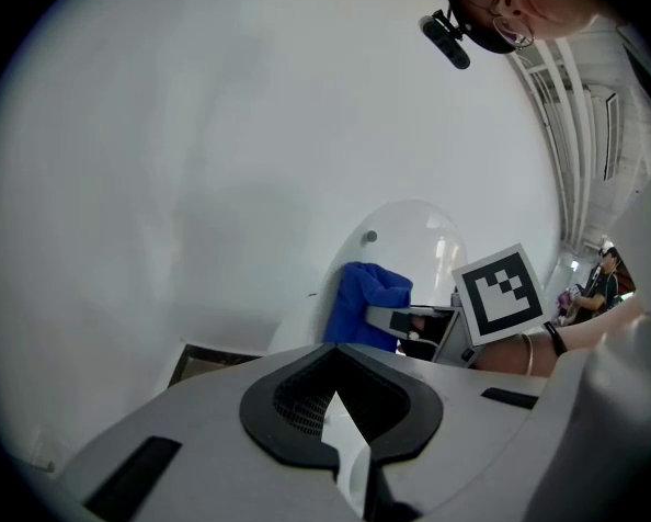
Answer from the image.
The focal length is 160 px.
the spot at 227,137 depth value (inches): 13.8
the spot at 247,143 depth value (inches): 14.6
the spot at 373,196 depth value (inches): 19.8
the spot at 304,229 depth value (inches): 19.6
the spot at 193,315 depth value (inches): 20.2
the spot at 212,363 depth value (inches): 23.5
